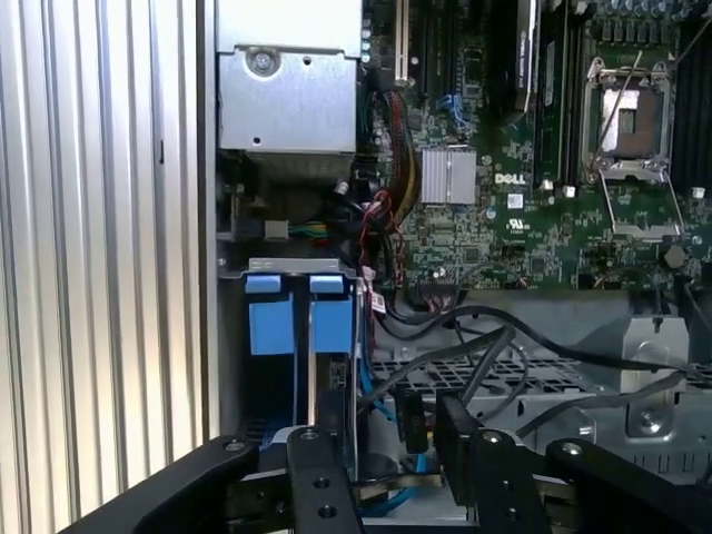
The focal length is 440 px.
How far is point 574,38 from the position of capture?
350 millimetres

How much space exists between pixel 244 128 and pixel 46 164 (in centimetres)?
24.2

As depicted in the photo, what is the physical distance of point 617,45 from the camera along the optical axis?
14.18 inches

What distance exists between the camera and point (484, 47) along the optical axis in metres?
0.35

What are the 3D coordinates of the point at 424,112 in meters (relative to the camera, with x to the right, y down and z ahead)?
(0.055, -0.127, 0.350)

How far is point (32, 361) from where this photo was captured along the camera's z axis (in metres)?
0.35

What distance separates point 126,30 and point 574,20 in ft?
1.17

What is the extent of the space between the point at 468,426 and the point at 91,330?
0.34m

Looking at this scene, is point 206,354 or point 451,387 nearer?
point 206,354

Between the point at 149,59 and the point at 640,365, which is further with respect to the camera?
the point at 149,59

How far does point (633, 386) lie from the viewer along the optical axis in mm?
300

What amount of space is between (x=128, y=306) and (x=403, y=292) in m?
0.23

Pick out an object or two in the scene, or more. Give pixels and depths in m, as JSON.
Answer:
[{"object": "perforated drive cage", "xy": [556, 377], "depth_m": 0.332}, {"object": "motherboard", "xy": [534, 213], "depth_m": 0.368}]

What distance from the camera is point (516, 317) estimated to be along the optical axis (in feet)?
1.27

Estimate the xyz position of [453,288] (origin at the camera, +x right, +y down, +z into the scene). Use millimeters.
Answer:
(81, 13, 364)

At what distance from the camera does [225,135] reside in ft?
0.66

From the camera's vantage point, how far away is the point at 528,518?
0.258ft
